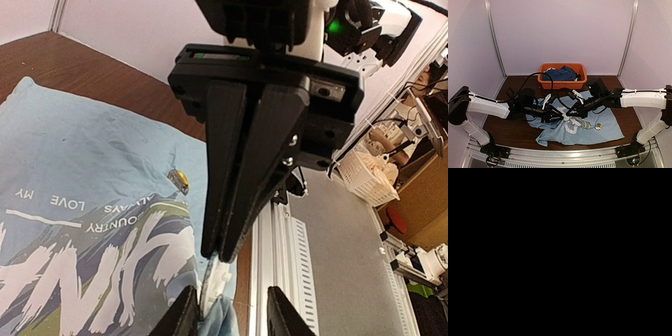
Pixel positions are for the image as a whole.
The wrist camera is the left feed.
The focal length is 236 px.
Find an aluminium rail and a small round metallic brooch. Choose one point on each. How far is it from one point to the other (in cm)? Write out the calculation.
Aluminium rail: pixel (280, 231), depth ≈ 40.6 cm
Small round metallic brooch: pixel (178, 180), depth ≈ 35.5 cm
Offset in the image plane ≈ 19.2 cm
Depth offset = 40.6 - 35.5 = 5.1 cm
Straight-line distance = √(offset in the image plane² + depth offset²) = √(19.2² + 5.1²) = 19.9 cm
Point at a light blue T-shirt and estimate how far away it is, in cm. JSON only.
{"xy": [84, 161], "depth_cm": 28.6}
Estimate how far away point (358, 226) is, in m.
0.592
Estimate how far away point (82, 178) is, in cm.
26.7
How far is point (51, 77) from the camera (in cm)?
35.4
